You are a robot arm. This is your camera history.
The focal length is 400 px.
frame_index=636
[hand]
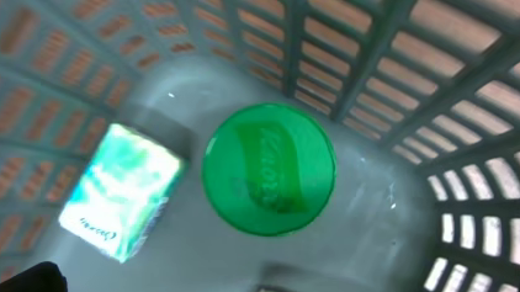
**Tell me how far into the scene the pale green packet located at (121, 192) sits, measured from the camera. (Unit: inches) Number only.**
9.9

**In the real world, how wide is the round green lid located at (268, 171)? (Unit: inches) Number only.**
2.4

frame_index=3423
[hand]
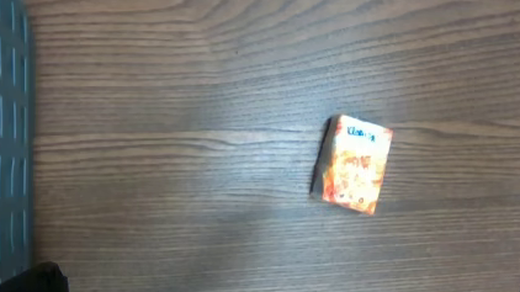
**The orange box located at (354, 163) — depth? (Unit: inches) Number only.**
13.2

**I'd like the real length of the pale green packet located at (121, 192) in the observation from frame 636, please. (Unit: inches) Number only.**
3.0

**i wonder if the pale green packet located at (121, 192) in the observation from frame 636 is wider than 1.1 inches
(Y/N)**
Y

